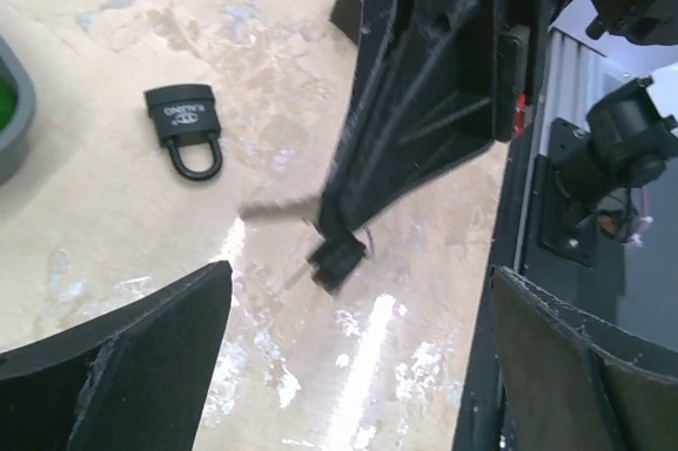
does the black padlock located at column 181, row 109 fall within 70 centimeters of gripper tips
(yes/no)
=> Yes
